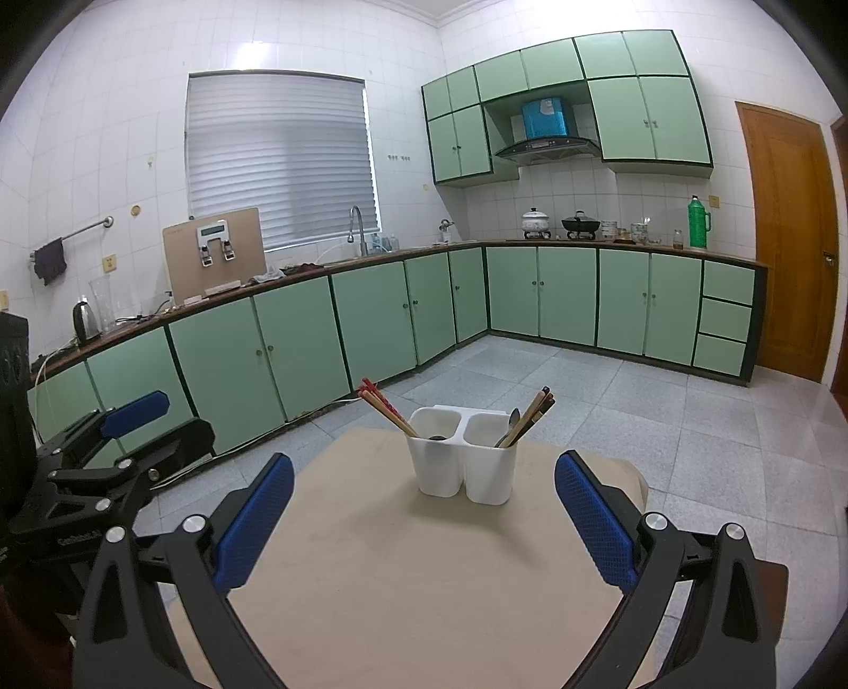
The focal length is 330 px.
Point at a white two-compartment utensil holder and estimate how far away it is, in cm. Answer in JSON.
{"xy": [466, 455], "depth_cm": 40.8}
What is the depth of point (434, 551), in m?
0.372
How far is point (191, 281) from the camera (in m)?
1.285
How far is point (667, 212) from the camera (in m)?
1.735
